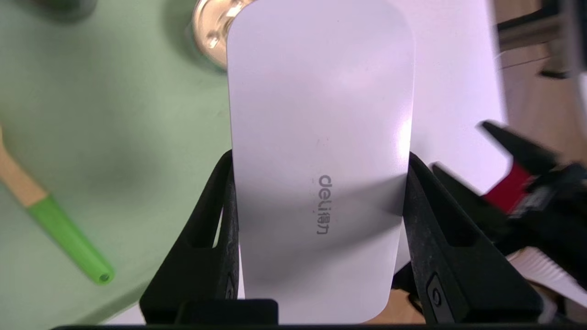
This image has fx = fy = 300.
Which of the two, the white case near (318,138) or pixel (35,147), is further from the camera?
Pixel (35,147)

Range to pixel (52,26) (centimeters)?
20.4 centimetres

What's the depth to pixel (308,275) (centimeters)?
11.2 centimetres

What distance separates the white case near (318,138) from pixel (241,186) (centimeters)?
3.0 centimetres

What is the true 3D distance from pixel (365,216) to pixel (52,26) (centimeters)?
24.4 centimetres

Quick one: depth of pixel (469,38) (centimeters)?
46.3 centimetres

